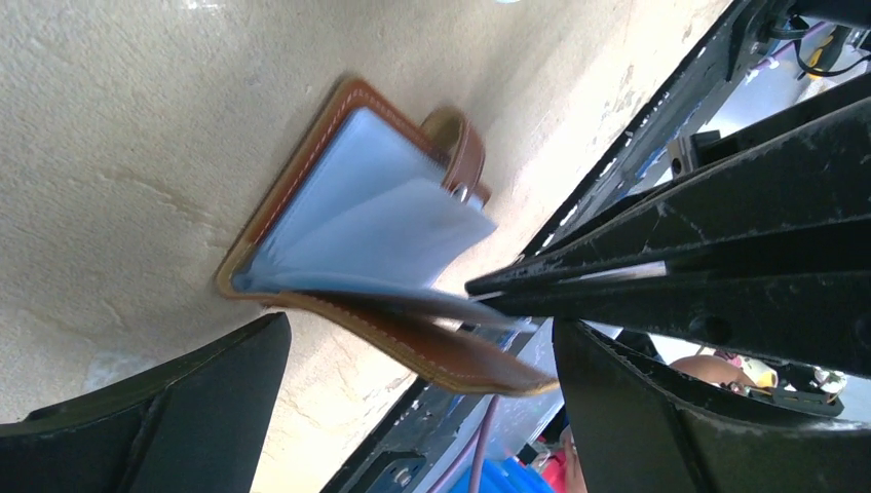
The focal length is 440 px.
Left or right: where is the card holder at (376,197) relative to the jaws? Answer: Left, I think.
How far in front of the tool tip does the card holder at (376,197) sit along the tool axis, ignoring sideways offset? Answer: Around 4.0 centimeters to go.
